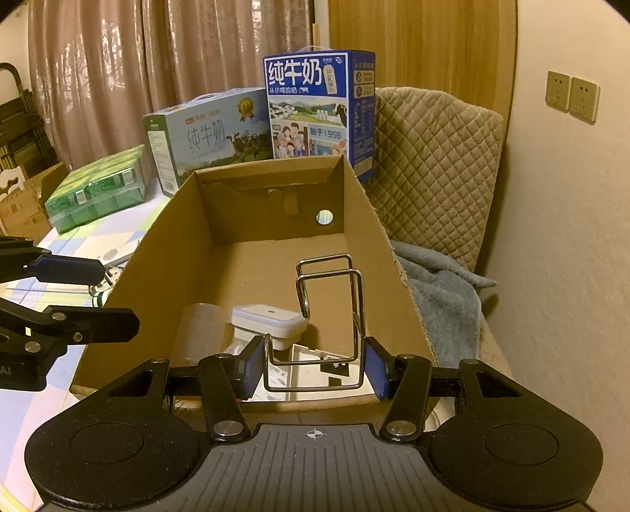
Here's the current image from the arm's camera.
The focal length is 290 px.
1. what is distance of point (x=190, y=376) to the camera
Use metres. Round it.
Around 0.08 metres.
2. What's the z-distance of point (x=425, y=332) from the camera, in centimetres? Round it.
Somewhere near 14 centimetres.
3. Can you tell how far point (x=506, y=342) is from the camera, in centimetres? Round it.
Roughly 73 centimetres from the viewpoint.
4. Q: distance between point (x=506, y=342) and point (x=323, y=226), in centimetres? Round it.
Around 69 centimetres, point to point.
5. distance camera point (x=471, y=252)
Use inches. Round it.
Its depth is about 30 inches.
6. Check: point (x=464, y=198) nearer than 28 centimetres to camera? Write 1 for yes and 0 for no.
0
